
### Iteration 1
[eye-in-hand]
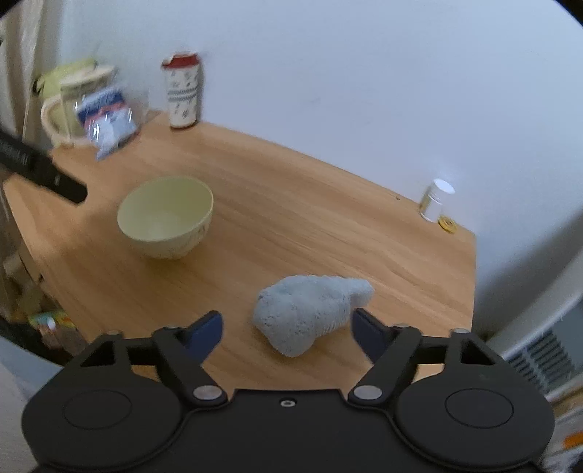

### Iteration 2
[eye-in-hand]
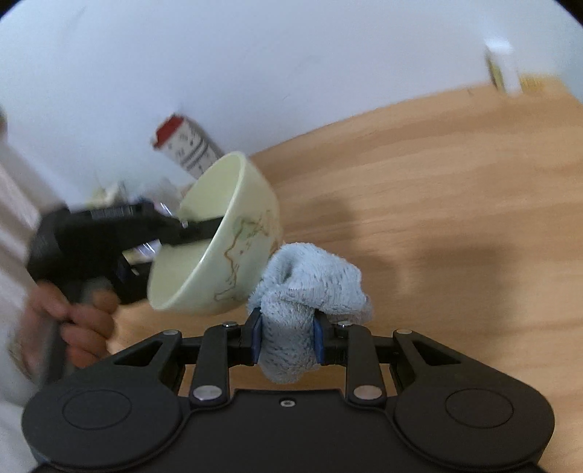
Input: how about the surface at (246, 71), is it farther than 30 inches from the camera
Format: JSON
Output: {"answer": false}
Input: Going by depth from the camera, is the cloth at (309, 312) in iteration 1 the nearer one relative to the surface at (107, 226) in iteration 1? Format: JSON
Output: {"answer": true}
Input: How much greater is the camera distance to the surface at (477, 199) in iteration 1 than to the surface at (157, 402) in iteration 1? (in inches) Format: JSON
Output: {"answer_in": 14.9}
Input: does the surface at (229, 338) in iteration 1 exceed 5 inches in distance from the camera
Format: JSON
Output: {"answer": true}
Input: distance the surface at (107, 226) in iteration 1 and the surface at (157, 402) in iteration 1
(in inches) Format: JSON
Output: {"answer_in": 16.9}
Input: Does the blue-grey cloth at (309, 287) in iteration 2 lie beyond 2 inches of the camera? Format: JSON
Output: {"answer": true}
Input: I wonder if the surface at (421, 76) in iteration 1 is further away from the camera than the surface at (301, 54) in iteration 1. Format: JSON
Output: {"answer": false}
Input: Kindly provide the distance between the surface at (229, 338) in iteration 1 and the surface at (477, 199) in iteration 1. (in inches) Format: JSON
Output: {"answer_in": 19.1}
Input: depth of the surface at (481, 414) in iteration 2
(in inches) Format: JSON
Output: {"answer_in": 1.6}
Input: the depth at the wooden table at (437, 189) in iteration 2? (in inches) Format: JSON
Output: {"answer_in": 8.7}
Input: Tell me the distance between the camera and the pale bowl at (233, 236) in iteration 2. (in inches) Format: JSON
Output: {"answer_in": 5.0}
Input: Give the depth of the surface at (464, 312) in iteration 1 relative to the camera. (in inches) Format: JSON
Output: {"answer_in": 14.4}
